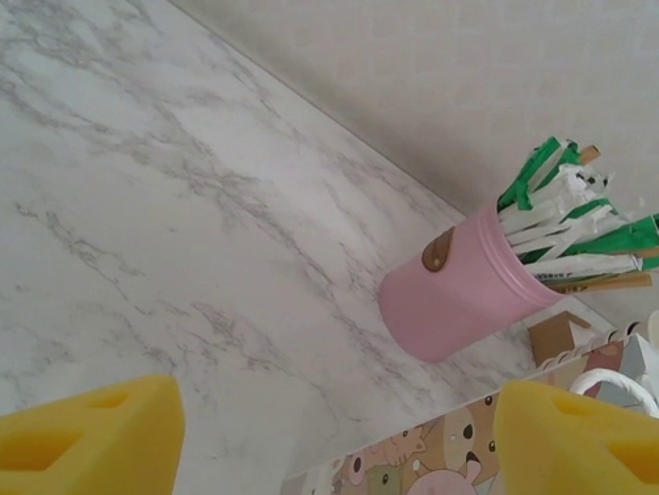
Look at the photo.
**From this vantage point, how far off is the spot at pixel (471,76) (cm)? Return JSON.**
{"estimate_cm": 59}

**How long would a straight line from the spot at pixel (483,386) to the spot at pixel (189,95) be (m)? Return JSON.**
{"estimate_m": 0.43}

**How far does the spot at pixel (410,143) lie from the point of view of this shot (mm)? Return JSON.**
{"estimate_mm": 680}

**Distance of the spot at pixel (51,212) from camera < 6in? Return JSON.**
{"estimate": false}

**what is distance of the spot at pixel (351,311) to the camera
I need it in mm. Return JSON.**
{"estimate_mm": 493}

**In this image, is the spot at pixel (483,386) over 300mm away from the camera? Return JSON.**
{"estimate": true}

